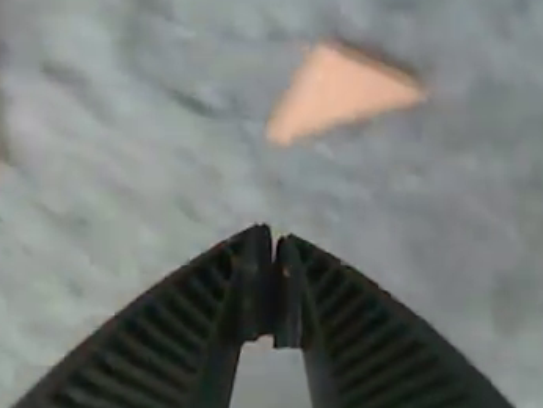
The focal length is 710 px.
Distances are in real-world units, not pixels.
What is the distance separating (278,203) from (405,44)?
6.6 cm

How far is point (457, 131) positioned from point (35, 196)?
13.5 centimetres

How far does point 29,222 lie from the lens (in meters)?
0.242

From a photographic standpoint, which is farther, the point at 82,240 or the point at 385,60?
the point at 82,240

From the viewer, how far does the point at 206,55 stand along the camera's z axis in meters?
0.200

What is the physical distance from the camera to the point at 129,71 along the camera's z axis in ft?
0.675

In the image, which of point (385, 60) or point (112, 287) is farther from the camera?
point (112, 287)

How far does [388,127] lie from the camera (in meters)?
0.208

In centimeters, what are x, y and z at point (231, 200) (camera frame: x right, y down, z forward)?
(-1.3, -0.1, 22.8)

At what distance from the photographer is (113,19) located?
197mm

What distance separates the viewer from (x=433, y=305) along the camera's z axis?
0.244 m

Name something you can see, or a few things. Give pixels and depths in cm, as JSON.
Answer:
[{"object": "tan triangle", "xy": [339, 93], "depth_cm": 19.3}]

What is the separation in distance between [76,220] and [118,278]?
1.04 inches

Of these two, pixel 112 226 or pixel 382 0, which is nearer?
pixel 382 0

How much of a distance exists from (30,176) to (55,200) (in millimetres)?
11

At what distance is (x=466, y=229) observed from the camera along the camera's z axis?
0.225 meters

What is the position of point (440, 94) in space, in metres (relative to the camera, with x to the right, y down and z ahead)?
(0.048, -0.031, 0.199)

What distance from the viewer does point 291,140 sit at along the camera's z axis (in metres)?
0.206
